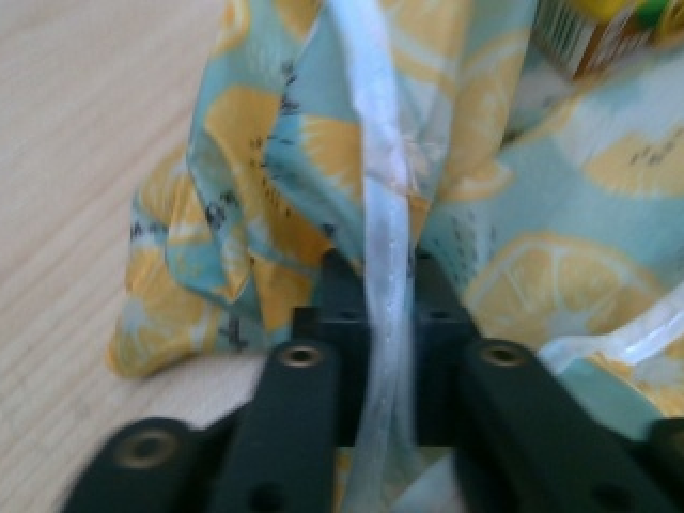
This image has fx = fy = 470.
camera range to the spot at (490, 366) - 6.7 centimeters.
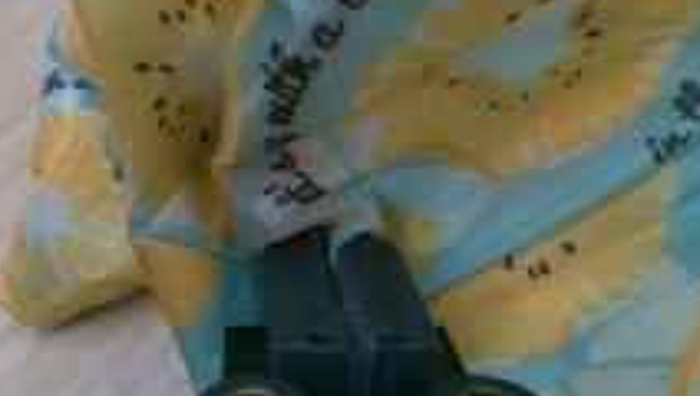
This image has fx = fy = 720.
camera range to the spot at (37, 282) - 10.6 centimeters.
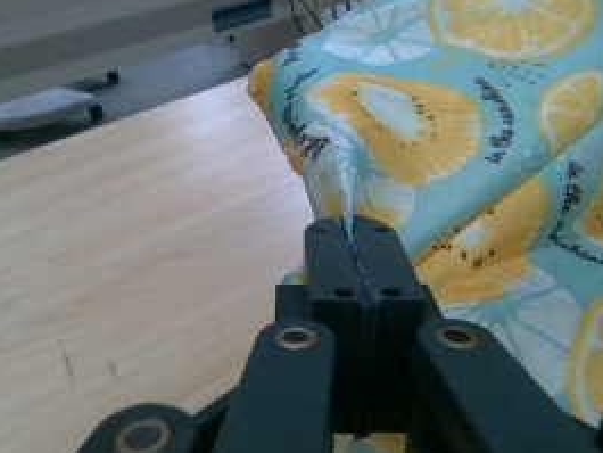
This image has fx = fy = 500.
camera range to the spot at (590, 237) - 15.0 centimeters.
